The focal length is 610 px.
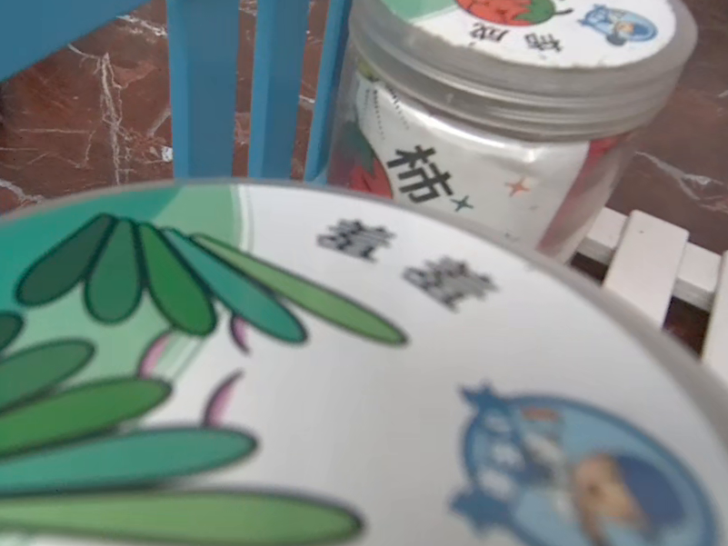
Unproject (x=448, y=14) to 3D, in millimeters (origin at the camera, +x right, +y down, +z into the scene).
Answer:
(19, -60, 156)

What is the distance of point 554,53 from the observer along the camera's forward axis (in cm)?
15.0

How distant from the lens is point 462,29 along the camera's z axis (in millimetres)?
152

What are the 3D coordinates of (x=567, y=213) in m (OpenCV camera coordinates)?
(0.051, -0.016, 0.179)

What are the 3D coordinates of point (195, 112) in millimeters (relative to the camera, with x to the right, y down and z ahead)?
(-40, -36, 138)

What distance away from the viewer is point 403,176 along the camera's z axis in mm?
172

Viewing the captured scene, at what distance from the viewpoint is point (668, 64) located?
0.511 feet

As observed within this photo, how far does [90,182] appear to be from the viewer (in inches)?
9.64

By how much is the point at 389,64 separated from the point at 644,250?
134 mm

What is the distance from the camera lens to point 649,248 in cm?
24.8

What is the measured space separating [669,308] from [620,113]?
0.120m

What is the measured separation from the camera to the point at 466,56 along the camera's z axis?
14.4cm

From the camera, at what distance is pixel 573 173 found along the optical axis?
0.166 m

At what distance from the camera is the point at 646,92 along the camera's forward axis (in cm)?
15.4
